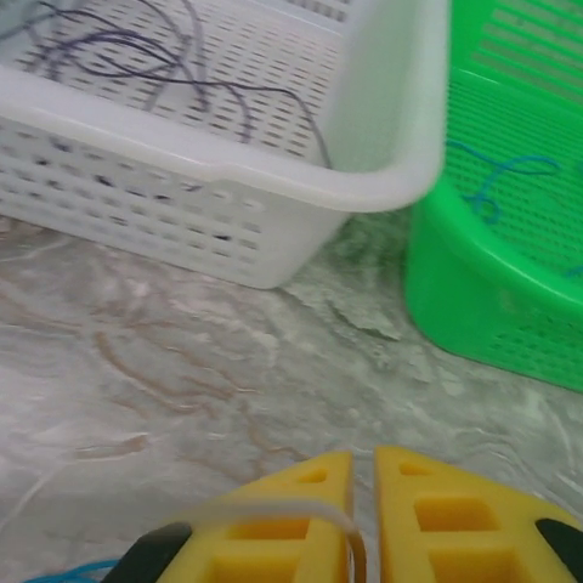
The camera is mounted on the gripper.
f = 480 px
The gripper's remaining advance to be level with the green basket near 577,81 is 39.8 cm.
The gripper's remaining advance to be level with the white basket near 69,157 is 8.8 cm.
Aiming the tool tip at the green basket near 577,81 without moving forward requires 19.9 cm to the right and 6.3 cm up.
The white basket near 69,157 is positioned to the gripper's left.
To point right at the white basket near 69,157, the image-frame shift for the gripper is up.
